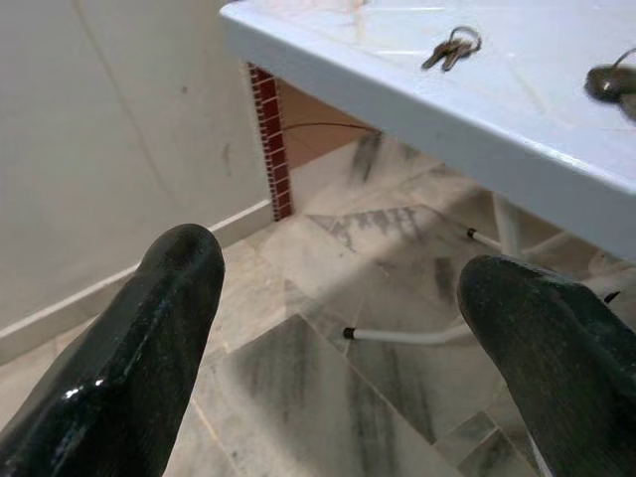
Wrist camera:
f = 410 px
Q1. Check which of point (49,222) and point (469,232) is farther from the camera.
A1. Point (469,232)

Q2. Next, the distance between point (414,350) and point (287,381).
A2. 303mm

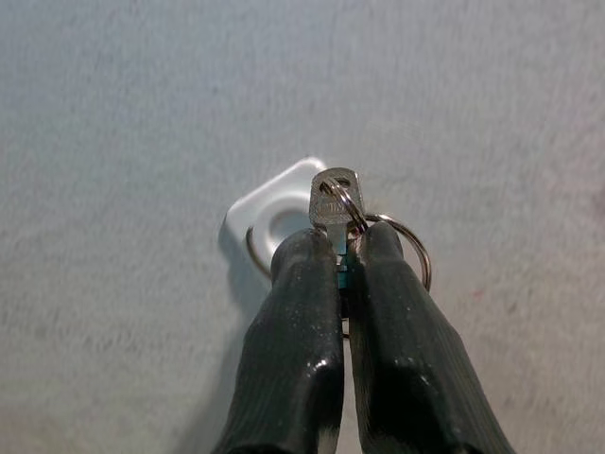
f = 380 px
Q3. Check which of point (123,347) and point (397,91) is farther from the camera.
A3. Point (123,347)

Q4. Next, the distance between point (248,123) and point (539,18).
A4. 96mm

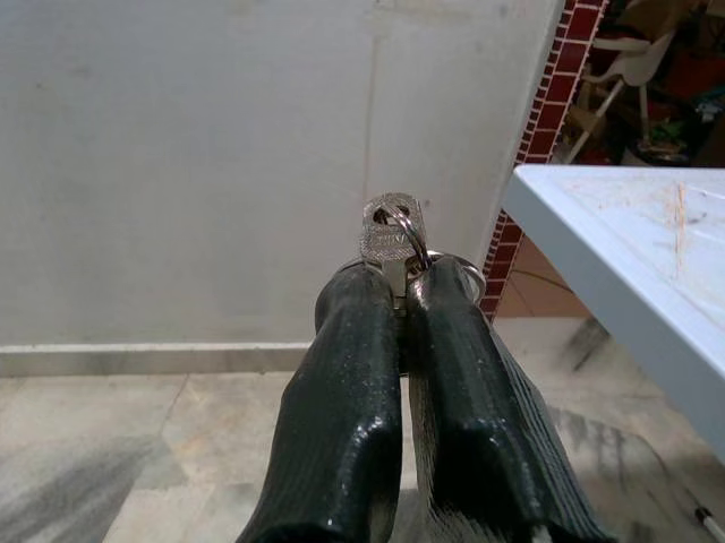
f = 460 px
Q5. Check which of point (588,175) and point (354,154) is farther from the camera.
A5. Point (354,154)

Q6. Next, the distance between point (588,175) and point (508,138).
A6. 462mm

